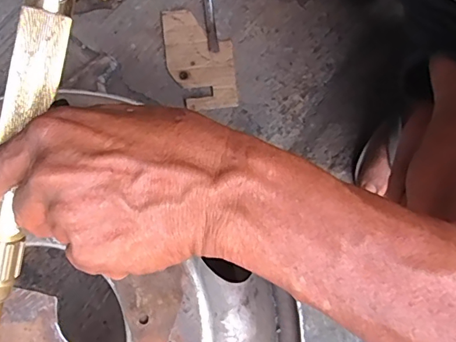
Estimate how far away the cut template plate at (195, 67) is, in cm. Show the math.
Opposite edges: (188, 10), (200, 111)
Physical size ≈ 13.9 cm
Apparent size = √((200 − 188)² + (111 − 10)²) = 102 px
Focal length ≈ 470 px
Depth = focal length × physical size ÷ apparent size = 470 × 13.9 ÷ 102 = 64.0 cm
